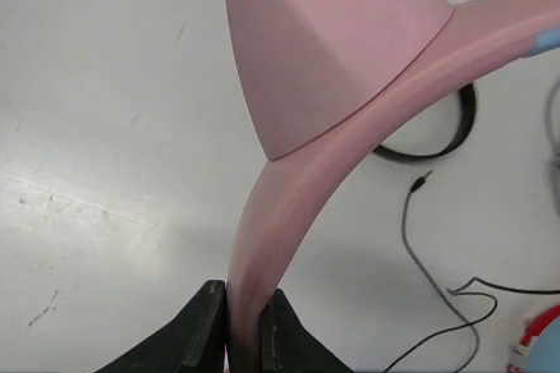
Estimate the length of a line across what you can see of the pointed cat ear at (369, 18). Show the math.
Real size ≈ 4.6 cm
Edges: (233, 46), (447, 3)
Size in pixels = √((447 − 233)² + (46 − 3)²) = 218 px
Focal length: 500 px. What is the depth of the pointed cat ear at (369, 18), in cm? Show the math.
Distance from the camera = focal length × real size / size in pixels = 500 × 4.6 / 218 = 10.6 cm
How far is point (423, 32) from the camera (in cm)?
9.7
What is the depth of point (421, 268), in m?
0.54
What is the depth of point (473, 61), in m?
0.09
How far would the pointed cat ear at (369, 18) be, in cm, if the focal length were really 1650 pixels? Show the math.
Distance from the camera = focal length × real size / size in pixels = 1650 × 4.6 / 218 = 34.8 cm
